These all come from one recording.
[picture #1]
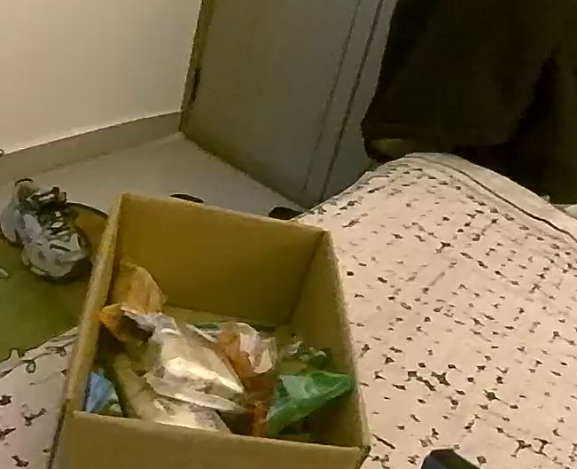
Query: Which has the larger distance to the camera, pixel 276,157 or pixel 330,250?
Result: Pixel 276,157
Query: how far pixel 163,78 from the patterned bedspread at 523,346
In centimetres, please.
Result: 133.7 cm
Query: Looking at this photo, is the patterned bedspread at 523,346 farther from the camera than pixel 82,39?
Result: No
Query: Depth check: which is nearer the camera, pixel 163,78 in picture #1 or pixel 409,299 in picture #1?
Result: Pixel 409,299 in picture #1
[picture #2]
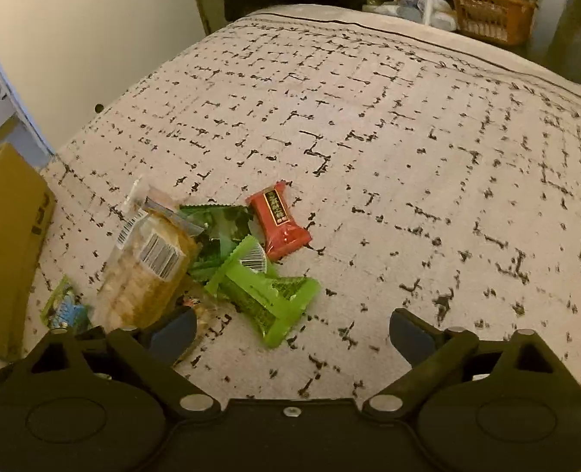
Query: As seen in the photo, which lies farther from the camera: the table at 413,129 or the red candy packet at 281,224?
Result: The table
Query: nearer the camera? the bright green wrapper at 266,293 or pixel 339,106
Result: The bright green wrapper at 266,293
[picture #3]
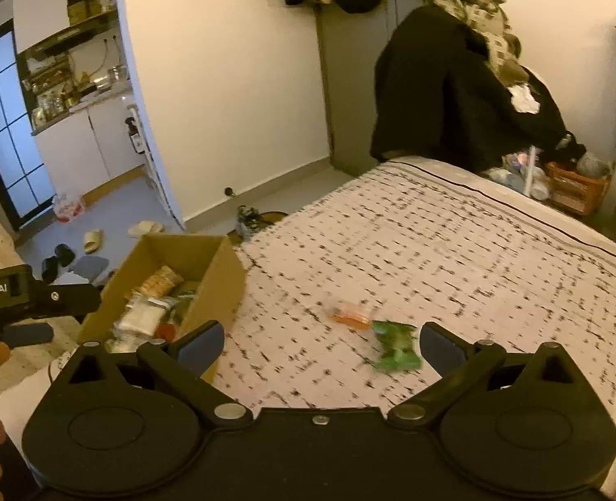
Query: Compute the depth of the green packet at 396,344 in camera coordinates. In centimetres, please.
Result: 28.9 cm
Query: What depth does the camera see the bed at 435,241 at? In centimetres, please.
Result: 42.6 cm
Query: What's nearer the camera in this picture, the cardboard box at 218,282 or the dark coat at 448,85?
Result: The cardboard box
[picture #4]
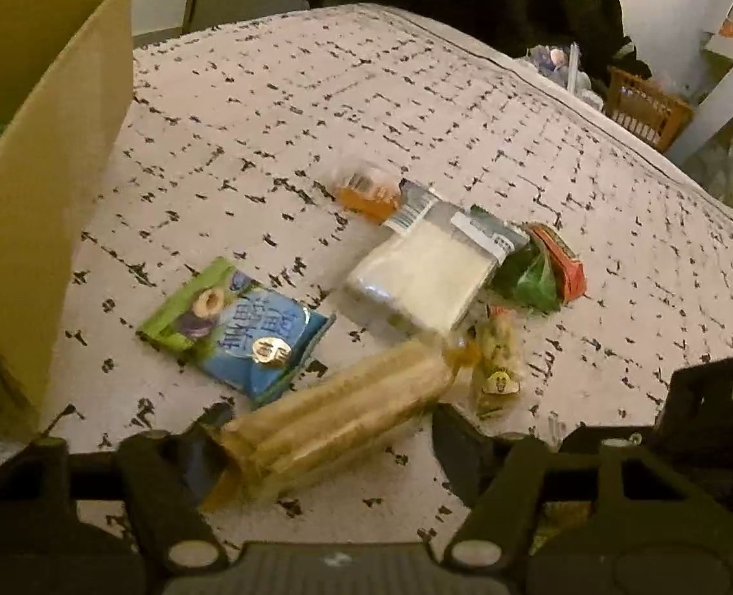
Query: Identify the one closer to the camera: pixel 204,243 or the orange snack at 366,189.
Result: Pixel 204,243
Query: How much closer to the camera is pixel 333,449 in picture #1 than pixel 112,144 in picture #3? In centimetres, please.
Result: 155.0 cm
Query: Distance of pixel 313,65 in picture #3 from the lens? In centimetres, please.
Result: 133.6 cm
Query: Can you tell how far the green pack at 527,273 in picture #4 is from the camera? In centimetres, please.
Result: 21.6 cm
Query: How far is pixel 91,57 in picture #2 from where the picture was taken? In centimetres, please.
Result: 93.5 cm
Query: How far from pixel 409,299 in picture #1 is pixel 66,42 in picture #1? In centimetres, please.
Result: 110.1 cm
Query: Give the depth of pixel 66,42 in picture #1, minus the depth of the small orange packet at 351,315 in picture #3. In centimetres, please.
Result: 102.3 cm
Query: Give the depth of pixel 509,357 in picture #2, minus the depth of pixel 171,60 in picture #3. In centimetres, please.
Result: -88.6 cm
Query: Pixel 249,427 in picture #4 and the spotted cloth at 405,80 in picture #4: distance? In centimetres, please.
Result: 35.4 cm
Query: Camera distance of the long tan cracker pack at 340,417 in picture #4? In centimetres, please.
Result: 13.7 cm
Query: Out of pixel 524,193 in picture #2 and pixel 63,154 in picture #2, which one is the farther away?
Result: Pixel 63,154 in picture #2
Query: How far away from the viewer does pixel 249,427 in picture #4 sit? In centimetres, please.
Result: 12.9 cm
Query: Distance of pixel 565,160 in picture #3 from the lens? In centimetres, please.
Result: 48.5 cm
